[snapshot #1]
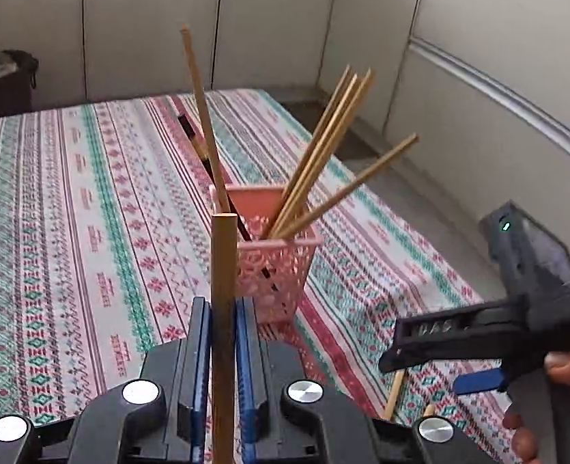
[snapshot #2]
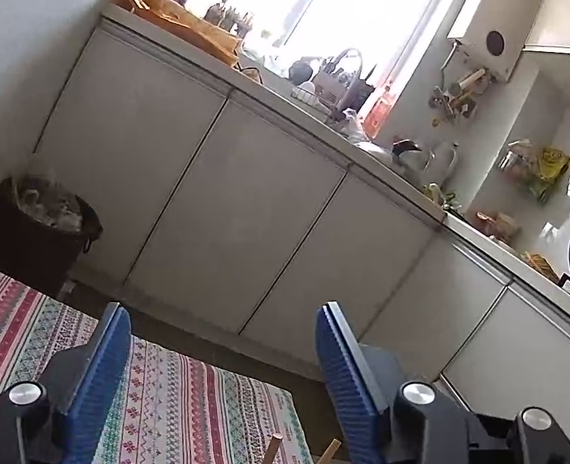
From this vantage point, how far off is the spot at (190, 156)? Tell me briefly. Roughly 108.2 cm.
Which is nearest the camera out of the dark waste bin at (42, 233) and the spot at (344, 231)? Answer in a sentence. The dark waste bin at (42, 233) is nearer.
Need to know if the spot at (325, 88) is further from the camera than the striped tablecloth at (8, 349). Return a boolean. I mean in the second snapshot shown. True
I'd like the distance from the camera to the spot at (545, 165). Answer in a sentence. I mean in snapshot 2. The spot at (545, 165) sits about 158.6 cm away.
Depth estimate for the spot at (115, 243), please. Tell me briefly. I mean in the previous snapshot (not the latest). About 40.3 cm from the camera.
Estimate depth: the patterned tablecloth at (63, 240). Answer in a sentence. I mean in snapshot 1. It's about 38.8 cm away.
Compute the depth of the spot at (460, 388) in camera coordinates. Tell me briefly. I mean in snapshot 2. Approximately 99.2 cm.
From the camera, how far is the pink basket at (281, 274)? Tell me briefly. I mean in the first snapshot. Roughly 32.8 cm.
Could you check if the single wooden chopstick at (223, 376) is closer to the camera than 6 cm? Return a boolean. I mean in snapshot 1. False
